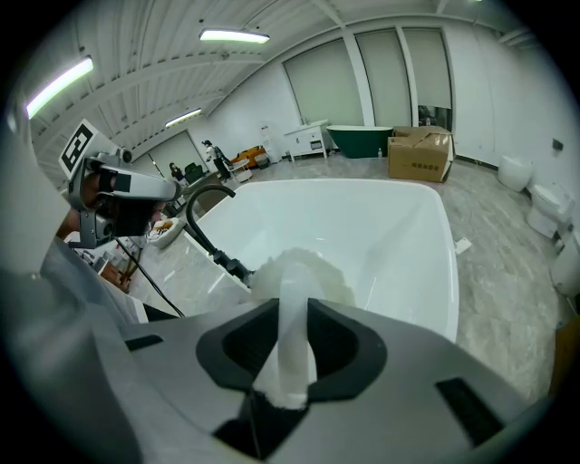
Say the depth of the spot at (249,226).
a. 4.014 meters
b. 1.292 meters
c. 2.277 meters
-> b
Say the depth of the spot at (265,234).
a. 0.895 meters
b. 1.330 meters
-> b
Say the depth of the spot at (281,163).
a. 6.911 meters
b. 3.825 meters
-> b
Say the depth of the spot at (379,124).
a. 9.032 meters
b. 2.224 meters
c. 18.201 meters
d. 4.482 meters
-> b
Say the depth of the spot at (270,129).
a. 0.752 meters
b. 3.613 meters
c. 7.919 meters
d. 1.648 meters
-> b
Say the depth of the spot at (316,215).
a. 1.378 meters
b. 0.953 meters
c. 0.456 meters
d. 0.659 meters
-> b
